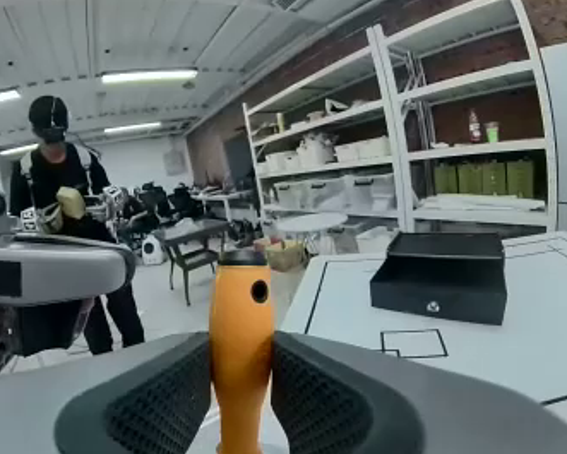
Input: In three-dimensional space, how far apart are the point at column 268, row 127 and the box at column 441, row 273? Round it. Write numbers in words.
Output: two hundred ninety-eight centimetres
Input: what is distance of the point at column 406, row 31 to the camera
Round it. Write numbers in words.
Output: one hundred fifty centimetres
